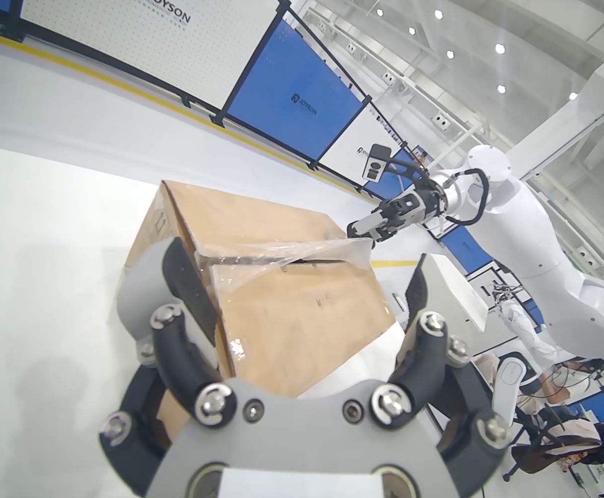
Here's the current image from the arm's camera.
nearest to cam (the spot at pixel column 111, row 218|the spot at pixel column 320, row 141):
The spot at pixel column 111, row 218.
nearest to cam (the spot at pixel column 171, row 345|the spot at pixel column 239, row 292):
The spot at pixel column 171, row 345.
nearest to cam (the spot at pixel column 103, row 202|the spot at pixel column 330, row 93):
The spot at pixel column 103, row 202.
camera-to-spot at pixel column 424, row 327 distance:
7.8 centimetres.
